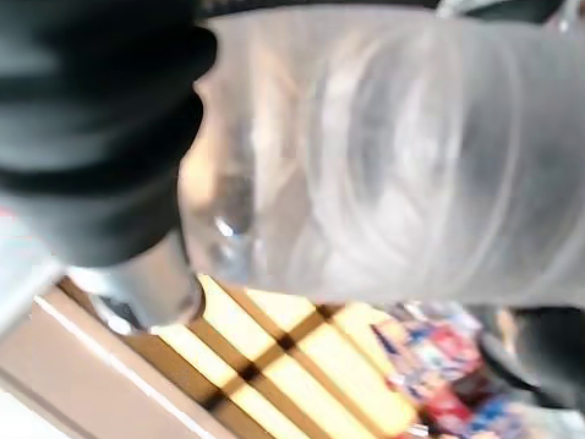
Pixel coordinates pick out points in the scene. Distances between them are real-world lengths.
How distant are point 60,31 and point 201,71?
23 mm

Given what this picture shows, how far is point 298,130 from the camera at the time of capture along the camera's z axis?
95mm

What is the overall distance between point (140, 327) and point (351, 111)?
0.080 metres

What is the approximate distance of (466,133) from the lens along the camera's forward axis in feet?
0.308

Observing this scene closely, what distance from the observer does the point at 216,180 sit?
0.098 meters

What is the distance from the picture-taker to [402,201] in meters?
0.095

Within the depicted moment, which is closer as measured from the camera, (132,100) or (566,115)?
(132,100)

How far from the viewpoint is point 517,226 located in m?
0.101

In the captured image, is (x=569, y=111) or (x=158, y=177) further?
(x=569, y=111)

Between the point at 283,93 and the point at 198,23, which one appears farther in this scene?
the point at 283,93

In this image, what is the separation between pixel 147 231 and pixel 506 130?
0.278 ft

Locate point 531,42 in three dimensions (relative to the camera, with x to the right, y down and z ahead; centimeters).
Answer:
(5.7, -4.2, 10.2)

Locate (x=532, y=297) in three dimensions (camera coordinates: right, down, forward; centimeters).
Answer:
(6.5, 2.2, 11.3)

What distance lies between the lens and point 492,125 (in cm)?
9.4

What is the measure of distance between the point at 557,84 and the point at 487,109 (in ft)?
0.060

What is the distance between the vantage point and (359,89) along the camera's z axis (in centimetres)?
9.3

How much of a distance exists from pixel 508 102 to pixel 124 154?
3.31 inches

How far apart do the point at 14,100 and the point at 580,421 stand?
28.3cm

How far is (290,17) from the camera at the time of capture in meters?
0.099

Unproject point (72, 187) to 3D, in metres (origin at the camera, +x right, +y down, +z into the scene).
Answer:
(-0.039, -0.006, 0.065)

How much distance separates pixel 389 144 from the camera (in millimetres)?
92
